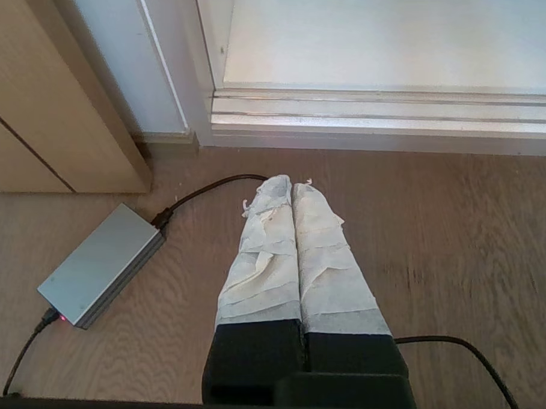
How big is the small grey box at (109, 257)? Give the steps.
Actual size ≈ 20.8 cm
Endpoints: (58, 311), (146, 221)
Apparent size = √((146 − 58)² + (311 − 221)²) = 126 px
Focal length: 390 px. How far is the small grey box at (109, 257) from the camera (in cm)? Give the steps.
Distance = focal length × actual size / apparent size = 390 × 20.8 / 126 = 64.4 cm
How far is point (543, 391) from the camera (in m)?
0.628
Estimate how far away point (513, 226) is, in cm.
74.9
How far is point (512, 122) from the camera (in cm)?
77.0
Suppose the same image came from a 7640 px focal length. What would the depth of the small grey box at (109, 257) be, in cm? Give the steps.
Distance = focal length × actual size / apparent size = 7640 × 20.8 / 126 = 1261.2 cm
